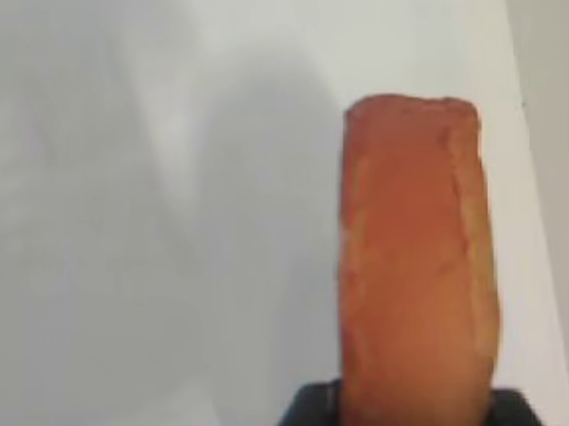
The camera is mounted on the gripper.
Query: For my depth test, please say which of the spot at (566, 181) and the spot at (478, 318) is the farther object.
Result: The spot at (566, 181).
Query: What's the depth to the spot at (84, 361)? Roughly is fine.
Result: 21 cm.
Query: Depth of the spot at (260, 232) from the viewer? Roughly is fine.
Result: 23 cm.
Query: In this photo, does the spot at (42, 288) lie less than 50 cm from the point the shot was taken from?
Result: Yes.
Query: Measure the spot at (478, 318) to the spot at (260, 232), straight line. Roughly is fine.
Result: 13 cm.
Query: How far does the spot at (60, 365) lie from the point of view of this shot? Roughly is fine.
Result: 21 cm.
